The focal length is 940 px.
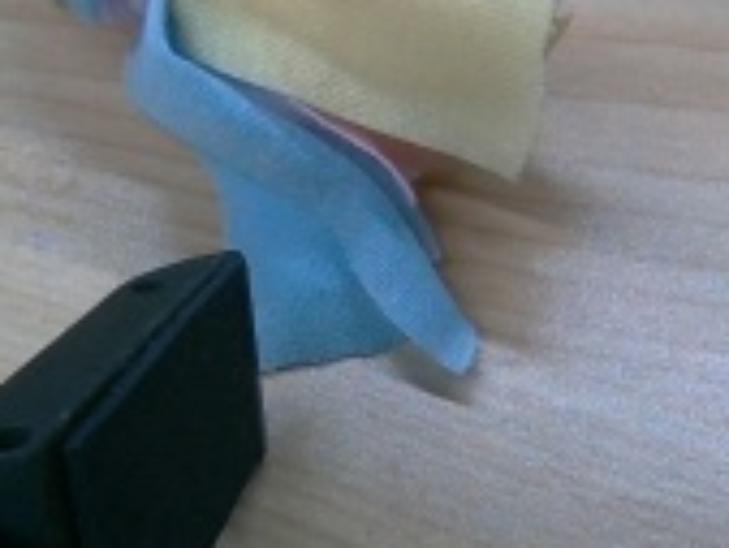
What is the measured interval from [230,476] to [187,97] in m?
0.037

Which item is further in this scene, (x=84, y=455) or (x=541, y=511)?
(x=541, y=511)

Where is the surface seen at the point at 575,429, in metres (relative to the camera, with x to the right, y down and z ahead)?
(0.023, 0.017, 0.098)

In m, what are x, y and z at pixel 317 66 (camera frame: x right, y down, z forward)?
(-0.004, -0.020, 0.092)

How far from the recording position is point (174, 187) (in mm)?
122

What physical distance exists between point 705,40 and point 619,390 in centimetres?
5.1

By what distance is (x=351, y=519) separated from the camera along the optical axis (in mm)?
99

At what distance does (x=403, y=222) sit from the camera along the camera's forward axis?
4.00 inches

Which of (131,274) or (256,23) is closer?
(256,23)

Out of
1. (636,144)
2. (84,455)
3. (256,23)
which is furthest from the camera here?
(636,144)

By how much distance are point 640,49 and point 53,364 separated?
0.271 ft

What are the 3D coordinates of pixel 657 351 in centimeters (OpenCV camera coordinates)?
(3.3, 0.9, 10.0)

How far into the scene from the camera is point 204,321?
0.084 metres

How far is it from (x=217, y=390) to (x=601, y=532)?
0.133ft

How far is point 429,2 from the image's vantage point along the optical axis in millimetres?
86

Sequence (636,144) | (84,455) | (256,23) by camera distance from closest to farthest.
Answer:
(84,455) < (256,23) < (636,144)

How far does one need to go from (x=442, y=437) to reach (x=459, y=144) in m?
0.032

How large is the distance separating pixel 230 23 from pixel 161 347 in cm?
3.3

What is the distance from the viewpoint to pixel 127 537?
2.82 inches

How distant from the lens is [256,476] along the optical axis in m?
0.103

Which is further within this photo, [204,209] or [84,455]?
[204,209]

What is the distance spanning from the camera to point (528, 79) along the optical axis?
84 mm

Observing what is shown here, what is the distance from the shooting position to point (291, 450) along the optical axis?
0.339ft
